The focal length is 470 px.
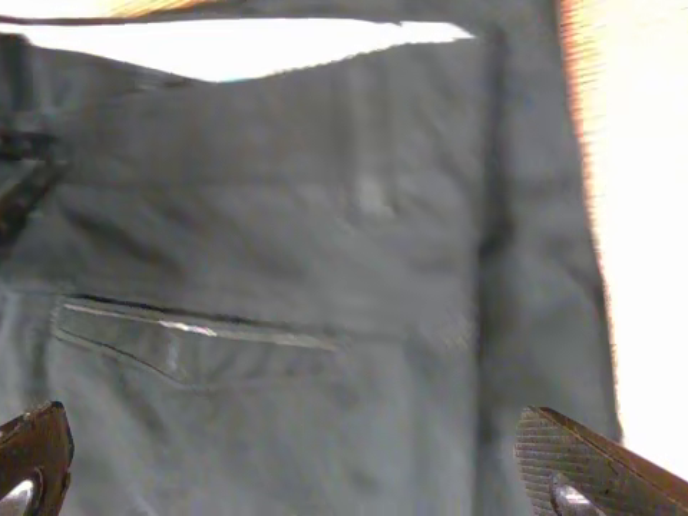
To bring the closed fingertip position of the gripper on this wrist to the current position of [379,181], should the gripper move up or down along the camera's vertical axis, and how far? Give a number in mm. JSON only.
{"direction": "up", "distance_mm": 65}

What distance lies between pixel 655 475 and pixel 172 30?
0.222 m

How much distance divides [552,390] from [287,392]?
0.351ft

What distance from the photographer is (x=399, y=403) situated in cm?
19.2

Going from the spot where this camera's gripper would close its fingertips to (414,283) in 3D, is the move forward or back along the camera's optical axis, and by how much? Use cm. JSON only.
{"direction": "forward", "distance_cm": 9.4}

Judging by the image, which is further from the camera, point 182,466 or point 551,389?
point 182,466

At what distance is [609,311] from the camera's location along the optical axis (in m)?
0.184

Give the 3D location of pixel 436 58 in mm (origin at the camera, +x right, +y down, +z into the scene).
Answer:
(35, -77, 181)

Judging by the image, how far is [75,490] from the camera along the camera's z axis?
22.9 centimetres

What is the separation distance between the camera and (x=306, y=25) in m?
0.191

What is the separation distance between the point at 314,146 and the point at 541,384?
0.130m

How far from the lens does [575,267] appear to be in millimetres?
181

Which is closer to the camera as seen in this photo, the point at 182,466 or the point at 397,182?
the point at 397,182

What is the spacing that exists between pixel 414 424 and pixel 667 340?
3.90 inches

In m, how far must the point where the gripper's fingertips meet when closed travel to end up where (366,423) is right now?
0.108

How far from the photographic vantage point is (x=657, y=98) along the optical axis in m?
0.174

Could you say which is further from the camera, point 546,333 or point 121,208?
point 121,208

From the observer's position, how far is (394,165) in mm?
187

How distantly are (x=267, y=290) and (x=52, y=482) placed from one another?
0.405ft

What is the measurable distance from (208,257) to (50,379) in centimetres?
11.1

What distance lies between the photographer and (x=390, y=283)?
0.191 m

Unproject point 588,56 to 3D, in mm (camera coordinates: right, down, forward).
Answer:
(88, -73, 175)

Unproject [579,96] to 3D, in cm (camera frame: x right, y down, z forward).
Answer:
(8.6, -5.9, 17.8)

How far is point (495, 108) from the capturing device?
180mm

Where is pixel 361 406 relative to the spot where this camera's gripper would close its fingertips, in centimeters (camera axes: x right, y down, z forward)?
(1.6, 2.7, 10.1)
